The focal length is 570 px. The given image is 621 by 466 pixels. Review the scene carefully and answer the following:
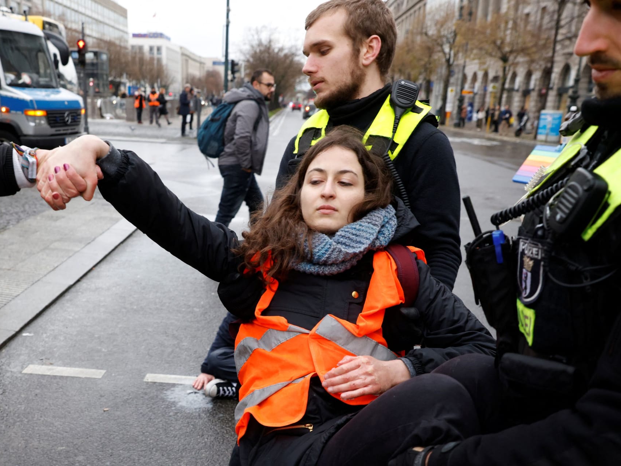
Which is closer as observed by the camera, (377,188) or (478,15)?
(377,188)

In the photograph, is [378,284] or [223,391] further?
[223,391]

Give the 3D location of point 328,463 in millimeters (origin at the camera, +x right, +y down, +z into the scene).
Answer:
(46, 590, 1463)

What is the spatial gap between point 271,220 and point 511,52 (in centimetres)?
3514

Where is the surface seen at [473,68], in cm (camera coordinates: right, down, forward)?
(1591, -1610, 5581)

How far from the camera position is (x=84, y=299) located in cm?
496

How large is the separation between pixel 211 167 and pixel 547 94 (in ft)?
105

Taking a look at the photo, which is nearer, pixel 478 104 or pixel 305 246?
pixel 305 246

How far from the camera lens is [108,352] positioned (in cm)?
401

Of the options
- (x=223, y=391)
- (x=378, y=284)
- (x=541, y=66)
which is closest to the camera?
(x=378, y=284)

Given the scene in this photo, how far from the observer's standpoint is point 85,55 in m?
18.0

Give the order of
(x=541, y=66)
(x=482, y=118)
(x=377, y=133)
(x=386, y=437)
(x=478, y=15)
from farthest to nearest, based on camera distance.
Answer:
(x=478, y=15) → (x=482, y=118) → (x=541, y=66) → (x=377, y=133) → (x=386, y=437)

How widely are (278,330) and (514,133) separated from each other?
37.3 meters

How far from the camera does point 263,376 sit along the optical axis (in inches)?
72.1

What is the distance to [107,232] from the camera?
23.1 ft

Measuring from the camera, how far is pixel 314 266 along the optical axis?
194 cm

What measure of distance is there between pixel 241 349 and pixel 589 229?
1.22 meters

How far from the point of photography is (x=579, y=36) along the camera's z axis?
1.25 m

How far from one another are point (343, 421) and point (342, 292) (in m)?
0.46

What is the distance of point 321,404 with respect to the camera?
172 cm

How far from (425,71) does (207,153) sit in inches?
1855

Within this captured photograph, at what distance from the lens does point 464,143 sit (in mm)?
27456

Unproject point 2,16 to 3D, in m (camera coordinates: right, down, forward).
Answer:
(-6.92, -4.86, 12.94)
